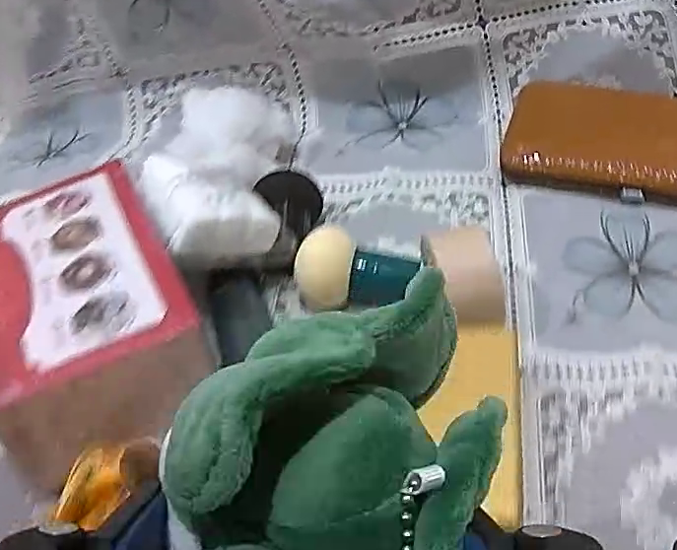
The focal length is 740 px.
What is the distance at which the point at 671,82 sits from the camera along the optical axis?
0.40 meters

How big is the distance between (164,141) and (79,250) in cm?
18.9

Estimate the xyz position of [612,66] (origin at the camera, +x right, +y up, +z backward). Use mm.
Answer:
(163, 125, -407)

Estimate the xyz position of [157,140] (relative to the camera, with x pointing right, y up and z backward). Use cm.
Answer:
(-12.3, 9.3, -48.9)

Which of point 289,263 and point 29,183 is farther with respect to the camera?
point 29,183

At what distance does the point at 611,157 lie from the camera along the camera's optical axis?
377 millimetres

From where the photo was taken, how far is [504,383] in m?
0.26

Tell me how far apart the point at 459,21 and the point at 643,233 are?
0.17m

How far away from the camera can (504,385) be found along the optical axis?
264mm

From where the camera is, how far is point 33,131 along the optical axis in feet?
1.72

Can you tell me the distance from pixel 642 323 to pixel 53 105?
1.407ft

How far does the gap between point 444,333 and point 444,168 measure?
28.1 centimetres

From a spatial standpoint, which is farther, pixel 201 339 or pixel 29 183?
pixel 29 183

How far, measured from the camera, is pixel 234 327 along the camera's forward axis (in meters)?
0.32

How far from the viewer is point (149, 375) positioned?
280mm

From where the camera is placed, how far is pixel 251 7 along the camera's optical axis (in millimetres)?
422

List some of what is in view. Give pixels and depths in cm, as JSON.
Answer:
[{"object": "green plush toy", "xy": [323, 457], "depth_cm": 12.3}, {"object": "red box", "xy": [73, 300], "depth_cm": 29.3}, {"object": "brown case", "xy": [639, 153], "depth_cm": 37.5}]

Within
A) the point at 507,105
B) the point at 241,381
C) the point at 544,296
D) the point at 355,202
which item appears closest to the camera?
the point at 241,381
